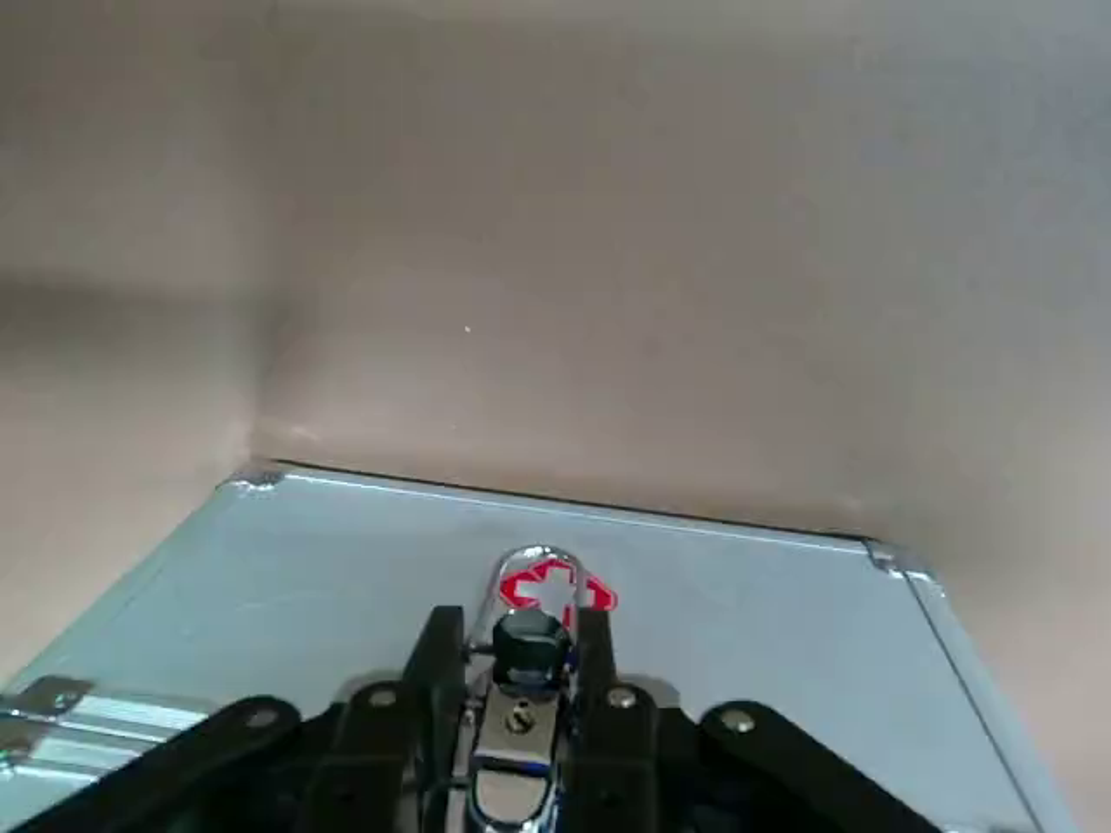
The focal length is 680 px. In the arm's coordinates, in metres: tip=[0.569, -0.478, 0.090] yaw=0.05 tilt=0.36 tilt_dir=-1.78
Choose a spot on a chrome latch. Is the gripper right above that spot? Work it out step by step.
Chrome latch: pixel (511, 774)
Spot straight below the gripper: (522, 644)
Gap right in the image ≈ 0.003 m
Gap up in the image ≈ -0.001 m
Image right, in the arm's axes = (cos(yaw), sin(yaw)) = (cos(0.05), sin(0.05)) = (0.999, 0.050)
Image up, in the arm's axes = (-sin(yaw), cos(yaw)) = (-0.050, 0.999)
Move = gap right × image right + gap up × image up = 0.003 × (0.999, 0.050) + (-0.001) × (-0.050, 0.999) = (0.003, -0.001) m
Target = tip + move = (0.569, -0.478) + (0.003, -0.001) = (0.572, -0.479) m
Length of the move = √(0.003² + (-0.001)²) = 0.003 m
Lined up (within 0.02 m)? 0.003 < 0.02, so yes
